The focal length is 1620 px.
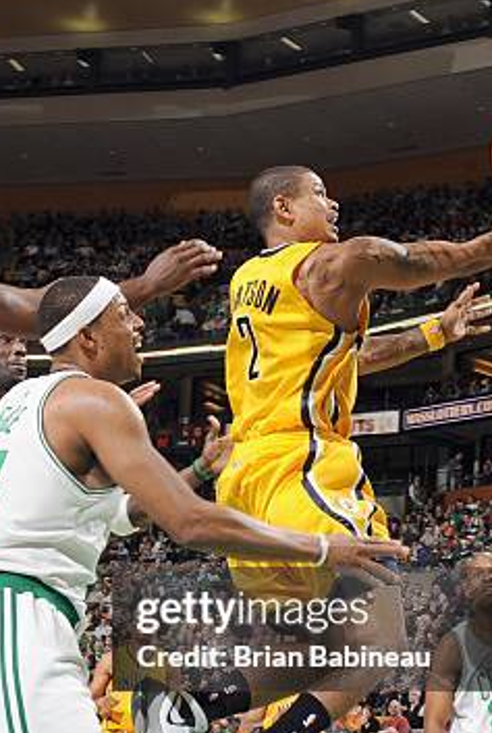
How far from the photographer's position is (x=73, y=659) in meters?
3.80

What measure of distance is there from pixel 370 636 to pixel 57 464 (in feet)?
8.71

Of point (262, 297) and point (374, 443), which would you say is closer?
point (262, 297)

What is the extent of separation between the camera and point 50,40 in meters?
29.0

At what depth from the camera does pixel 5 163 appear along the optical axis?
102 feet

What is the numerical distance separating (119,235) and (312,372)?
2583cm

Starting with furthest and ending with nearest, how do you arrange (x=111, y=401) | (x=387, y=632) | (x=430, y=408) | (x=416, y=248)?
1. (x=430, y=408)
2. (x=387, y=632)
3. (x=416, y=248)
4. (x=111, y=401)

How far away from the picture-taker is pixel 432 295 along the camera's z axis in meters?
27.0

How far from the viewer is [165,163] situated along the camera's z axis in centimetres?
3057

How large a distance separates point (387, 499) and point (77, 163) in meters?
8.67

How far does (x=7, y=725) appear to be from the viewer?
11.9 feet

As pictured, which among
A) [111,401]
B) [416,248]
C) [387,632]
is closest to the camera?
[111,401]

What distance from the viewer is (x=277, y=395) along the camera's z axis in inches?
221

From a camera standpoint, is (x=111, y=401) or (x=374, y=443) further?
(x=374, y=443)

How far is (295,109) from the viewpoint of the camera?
2746cm

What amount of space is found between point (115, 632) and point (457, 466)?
13.0m

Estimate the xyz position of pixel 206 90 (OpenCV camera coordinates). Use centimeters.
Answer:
(-68, -472, 2793)

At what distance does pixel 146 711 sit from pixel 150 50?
71.1 feet

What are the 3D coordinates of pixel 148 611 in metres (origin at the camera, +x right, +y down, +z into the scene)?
(-1.08, 2.70, 17.81)

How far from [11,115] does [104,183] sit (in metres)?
3.39

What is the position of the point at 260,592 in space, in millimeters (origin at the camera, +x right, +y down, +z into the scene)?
(53, 821, 5875)

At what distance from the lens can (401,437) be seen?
93.9 ft

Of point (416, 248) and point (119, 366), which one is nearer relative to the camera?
point (119, 366)
